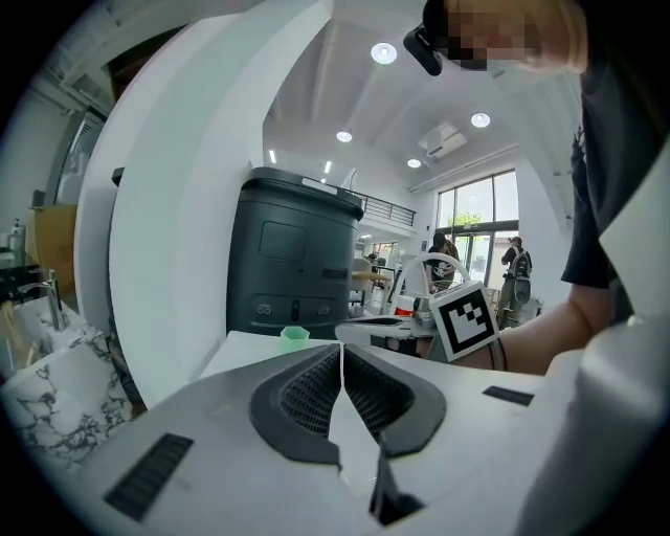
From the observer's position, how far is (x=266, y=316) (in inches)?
20.94

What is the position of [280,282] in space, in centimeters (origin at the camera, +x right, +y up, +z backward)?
(-20.3, -5.1, -54.1)

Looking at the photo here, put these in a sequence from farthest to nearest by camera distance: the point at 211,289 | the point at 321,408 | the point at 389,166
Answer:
the point at 389,166, the point at 211,289, the point at 321,408

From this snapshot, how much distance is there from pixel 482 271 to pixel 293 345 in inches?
234.32

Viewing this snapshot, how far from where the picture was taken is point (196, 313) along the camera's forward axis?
0.270 metres

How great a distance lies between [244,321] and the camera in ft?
1.654

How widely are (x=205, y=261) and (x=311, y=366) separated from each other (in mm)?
365

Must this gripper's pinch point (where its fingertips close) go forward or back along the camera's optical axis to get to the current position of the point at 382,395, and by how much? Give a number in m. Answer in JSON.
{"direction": "back", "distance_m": 0.045}

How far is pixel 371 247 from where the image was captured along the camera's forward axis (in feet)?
22.576

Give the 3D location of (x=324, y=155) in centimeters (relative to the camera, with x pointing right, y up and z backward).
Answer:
(-49.0, 417.8, -514.2)

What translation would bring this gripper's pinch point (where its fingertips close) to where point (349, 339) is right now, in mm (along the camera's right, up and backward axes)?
(6, -33, -70)

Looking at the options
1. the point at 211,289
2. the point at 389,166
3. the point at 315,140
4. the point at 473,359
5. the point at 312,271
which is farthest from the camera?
the point at 389,166

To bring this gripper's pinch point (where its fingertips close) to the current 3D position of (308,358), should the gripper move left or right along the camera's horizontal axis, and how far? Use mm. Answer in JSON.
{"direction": "left", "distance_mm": 25}

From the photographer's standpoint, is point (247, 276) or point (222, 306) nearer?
point (222, 306)

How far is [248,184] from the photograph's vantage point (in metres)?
0.458

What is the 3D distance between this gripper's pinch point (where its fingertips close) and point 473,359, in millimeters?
144

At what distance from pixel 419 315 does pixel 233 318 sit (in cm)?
57.8

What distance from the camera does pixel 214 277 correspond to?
345 millimetres

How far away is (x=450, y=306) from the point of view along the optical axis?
0.446 ft

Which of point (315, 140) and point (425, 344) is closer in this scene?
point (425, 344)

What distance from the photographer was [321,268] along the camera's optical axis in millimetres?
610

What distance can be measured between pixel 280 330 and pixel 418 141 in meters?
6.685

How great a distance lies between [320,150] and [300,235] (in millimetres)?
6160

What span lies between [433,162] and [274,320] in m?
7.365

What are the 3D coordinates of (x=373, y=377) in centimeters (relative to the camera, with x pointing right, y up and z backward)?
(1.9, -5.7, -7.2)

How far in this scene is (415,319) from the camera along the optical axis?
18.5 centimetres

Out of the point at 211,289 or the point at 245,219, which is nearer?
the point at 211,289
